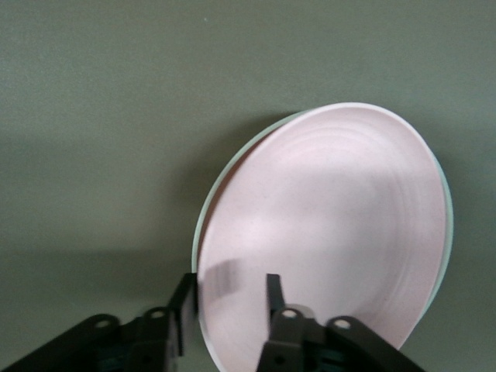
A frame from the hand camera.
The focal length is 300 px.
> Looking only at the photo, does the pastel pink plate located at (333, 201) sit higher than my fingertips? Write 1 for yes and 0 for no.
1
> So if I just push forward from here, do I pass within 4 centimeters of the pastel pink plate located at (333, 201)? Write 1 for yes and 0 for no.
0
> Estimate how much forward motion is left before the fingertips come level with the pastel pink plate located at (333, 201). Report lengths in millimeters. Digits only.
52
